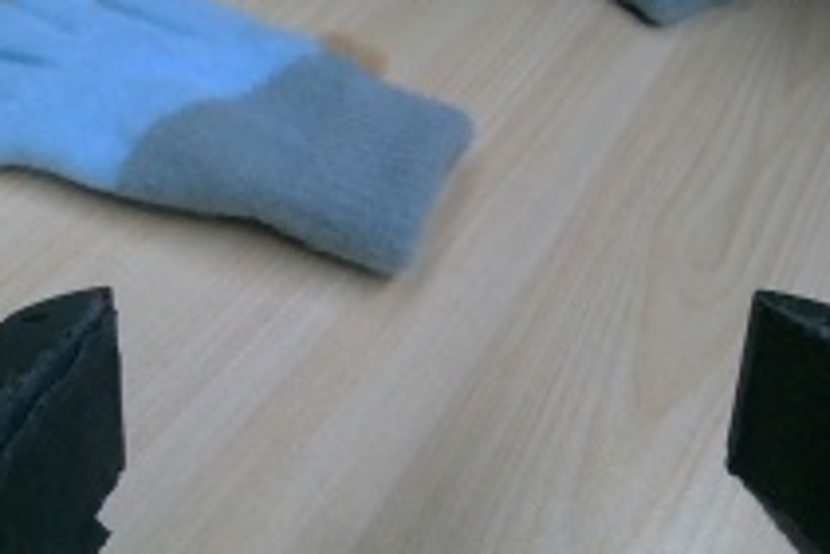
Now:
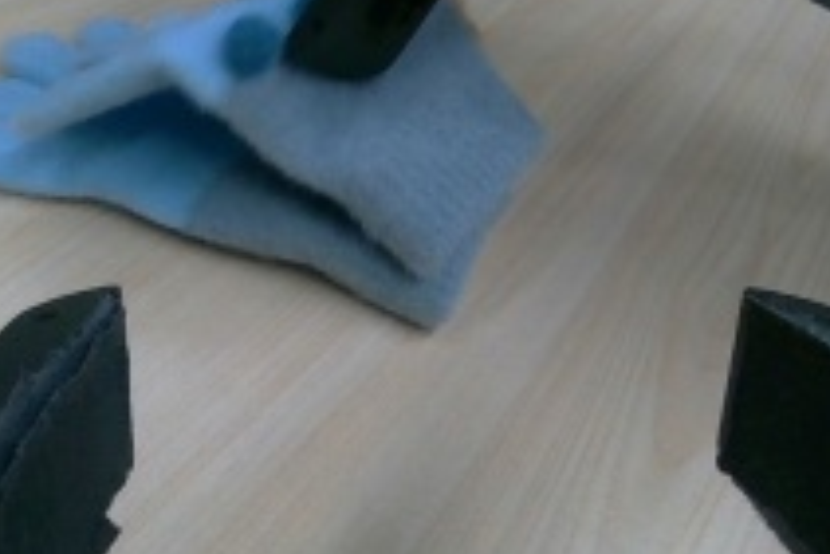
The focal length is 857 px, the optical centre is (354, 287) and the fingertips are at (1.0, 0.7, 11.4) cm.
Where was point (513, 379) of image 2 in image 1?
[480, 331]
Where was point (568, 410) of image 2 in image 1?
[540, 362]
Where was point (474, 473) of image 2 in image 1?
[438, 436]
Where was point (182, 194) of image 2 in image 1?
[112, 153]
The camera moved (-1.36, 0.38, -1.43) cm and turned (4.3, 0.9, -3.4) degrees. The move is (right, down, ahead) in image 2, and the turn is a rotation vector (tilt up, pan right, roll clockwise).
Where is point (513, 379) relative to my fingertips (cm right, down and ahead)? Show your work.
In image 1: (480, 331)
Lens distortion: small
Corrected for the turn = (480, 331) rotated by (-4.3, -0.9, 3.4) degrees = (462, 403)
Parallax in x = 462 - 513 = -51 px
Pixels from centre = 462 - 354 = 108 px
Depth = (focal length * move right - pixels from centre * move ahead) / parallax = (857 * (-1.36) - 108 * (-1.43)) / (-51) = (-1165.52 - (-154.44)) / (-51) = -1011.08 / (-51) = 19.8 cm
Right of the camera = (x - centre x) * depth / focal length = (513 - 354) * 19.8 / 857 = 3.7 cm
Down from the camera = (y - centre y) * depth / focal length = (379 - 287) * 19.8 / 857 = 2.1 cm
Offset = (right, down, depth) - fingertips = (3.7, 2.1, 19.8) - (1.0, 0.7, 11.4) = (2.7, 1.4, 8.4) cm
Would the fingertips close on that exact spot? no
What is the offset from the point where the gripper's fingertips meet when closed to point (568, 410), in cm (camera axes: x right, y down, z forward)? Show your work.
In image 1: (540, 362)
Lens distortion: small
Corrected for the turn = (540, 362) rotated by (-4.3, -0.9, 3.4) degrees = (521, 438)
Parallax in x = 521 - 568 = -47 px
Pixels from centre = 521 - 354 = 167 px
Depth = (focal length * move right - pixels from centre * move ahead) / parallax = (857 * (-1.36) - 167 * (-1.43)) / (-47) = (-1165.52 - (-238.81)) / (-47) = -926.71 / (-47) = 19.7 cm
Right of the camera = (x - centre x) * depth / focal length = (568 - 354) * 19.7 / 857 = 4.9 cm
Down from the camera = (y - centre y) * depth / focal length = (410 - 287) * 19.7 / 857 = 2.8 cm
Offset = (right, down, depth) - fingertips = (4.9, 2.8, 19.7) - (1.0, 0.7, 11.4) = (3.9, 2.1, 8.3) cm
Would the fingertips close on that exact spot? no
